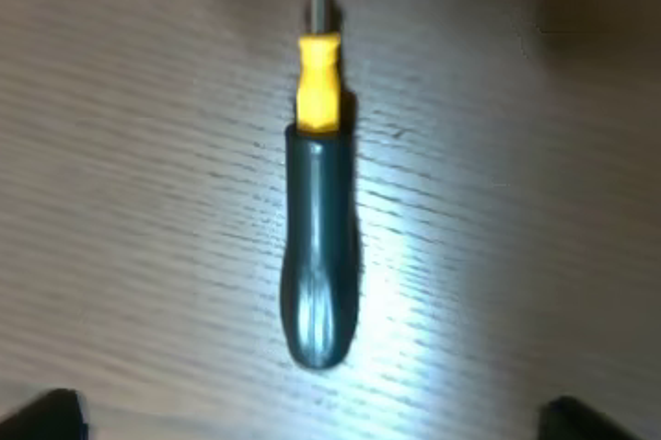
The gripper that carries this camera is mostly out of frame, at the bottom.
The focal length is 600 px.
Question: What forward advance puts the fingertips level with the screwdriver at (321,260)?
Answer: 74 millimeters

